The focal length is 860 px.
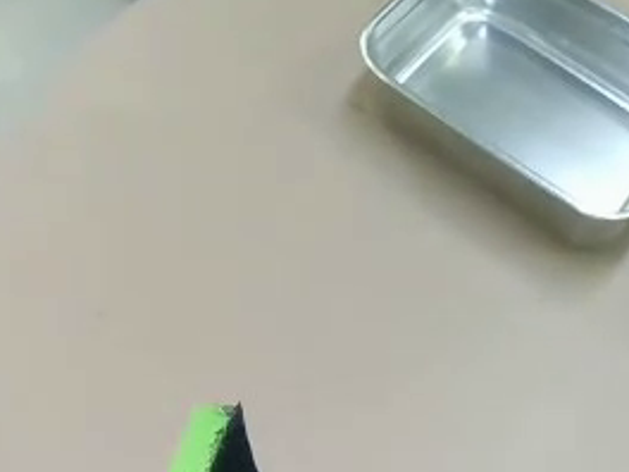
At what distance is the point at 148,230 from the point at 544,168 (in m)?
0.23

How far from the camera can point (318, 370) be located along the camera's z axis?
0.44 meters

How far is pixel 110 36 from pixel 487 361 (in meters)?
0.31

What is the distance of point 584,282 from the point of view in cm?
45.2

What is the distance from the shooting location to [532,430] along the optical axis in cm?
41.9

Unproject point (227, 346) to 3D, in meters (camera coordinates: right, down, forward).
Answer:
(-0.046, 0.058, 0.448)

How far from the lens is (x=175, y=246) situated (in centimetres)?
47.5

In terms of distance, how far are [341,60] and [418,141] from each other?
74 millimetres

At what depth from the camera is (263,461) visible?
421 mm

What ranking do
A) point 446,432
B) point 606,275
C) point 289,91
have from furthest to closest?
point 289,91 > point 606,275 > point 446,432

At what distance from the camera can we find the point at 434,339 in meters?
0.44

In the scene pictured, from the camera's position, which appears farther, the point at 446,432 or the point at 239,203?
the point at 239,203

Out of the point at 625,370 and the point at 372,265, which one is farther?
the point at 372,265

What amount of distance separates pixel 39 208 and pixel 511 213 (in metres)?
0.27

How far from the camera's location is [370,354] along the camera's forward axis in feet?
1.45

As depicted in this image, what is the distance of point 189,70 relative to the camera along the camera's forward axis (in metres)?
0.53

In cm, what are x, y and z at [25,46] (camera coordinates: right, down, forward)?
(-61.6, -38.0, 172.1)

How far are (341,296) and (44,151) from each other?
0.664 feet

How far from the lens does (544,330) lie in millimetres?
442

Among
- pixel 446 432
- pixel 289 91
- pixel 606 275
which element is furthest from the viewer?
pixel 289 91

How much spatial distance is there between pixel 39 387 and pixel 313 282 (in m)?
0.16

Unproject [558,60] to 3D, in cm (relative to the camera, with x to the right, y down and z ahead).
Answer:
(15.0, -10.8, 51.3)
